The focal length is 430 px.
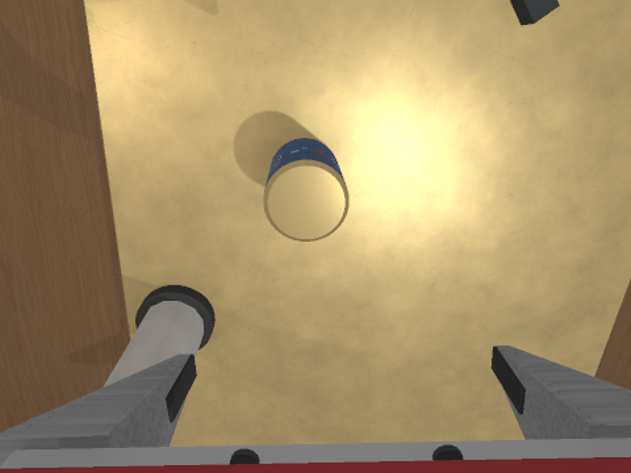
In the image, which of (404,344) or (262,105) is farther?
(404,344)

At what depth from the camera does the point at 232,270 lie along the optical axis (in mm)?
513

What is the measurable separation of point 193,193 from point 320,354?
10.23 inches

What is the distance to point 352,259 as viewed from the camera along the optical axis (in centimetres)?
51.4

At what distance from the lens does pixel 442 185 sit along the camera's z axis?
0.482 metres

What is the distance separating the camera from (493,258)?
520 millimetres

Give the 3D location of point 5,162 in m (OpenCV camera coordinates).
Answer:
(-0.967, -0.232, 1.378)

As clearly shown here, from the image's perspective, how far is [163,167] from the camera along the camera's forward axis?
463 millimetres

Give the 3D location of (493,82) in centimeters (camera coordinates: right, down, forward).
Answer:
(18.4, -15.9, 44.1)

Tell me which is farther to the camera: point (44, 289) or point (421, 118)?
point (44, 289)

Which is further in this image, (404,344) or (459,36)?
(404,344)

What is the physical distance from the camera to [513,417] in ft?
2.041

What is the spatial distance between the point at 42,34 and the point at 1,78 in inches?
7.23

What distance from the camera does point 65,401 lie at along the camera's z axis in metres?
1.750

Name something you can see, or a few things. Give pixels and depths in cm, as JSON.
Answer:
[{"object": "block", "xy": [533, 9], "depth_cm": 39.3}, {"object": "can", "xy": [305, 191], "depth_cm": 36.5}]

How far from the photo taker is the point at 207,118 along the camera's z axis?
446 millimetres

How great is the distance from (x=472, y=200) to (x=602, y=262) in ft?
0.639

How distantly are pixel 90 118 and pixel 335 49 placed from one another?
116.6 cm
